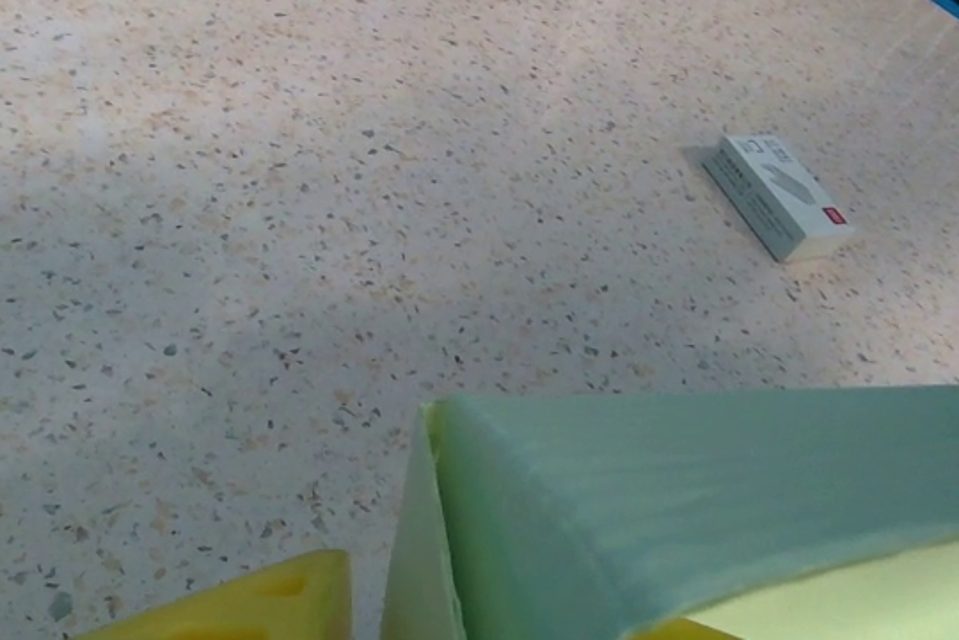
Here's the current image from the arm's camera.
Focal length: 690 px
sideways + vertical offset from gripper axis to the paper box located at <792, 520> Move 0.040 m to the right and 0.023 m up to align with the paper box located at <792, 520>.
